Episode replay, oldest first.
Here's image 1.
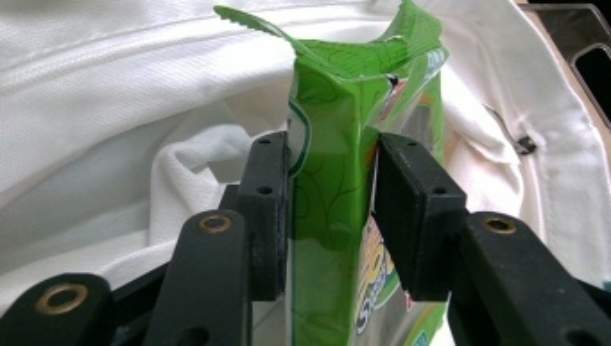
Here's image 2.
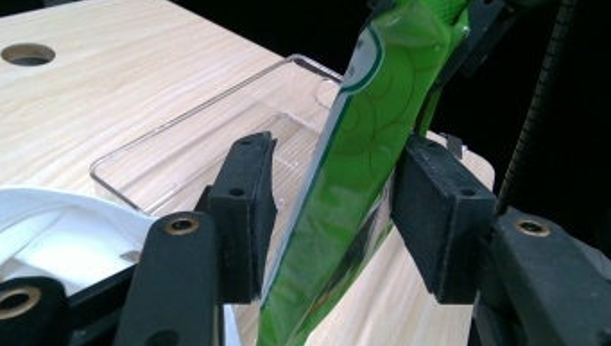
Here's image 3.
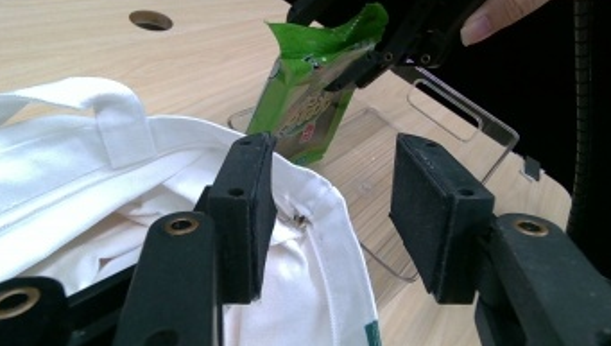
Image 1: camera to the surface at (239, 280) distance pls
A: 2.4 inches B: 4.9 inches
A
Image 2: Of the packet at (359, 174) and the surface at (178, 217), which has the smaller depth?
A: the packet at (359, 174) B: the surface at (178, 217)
B
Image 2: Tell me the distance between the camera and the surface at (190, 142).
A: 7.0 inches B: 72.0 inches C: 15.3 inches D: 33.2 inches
C
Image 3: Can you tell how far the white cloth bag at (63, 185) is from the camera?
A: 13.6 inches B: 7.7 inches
B
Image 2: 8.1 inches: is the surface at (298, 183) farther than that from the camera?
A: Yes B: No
A
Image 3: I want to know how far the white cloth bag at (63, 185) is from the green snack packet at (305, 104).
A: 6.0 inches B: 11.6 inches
A
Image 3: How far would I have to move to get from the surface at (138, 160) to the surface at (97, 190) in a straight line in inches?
1.0 inches.
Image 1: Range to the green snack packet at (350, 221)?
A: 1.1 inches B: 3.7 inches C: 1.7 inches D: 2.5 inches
B
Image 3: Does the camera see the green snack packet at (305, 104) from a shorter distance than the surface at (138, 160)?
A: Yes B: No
B
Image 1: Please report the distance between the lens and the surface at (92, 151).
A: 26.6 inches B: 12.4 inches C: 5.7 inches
C
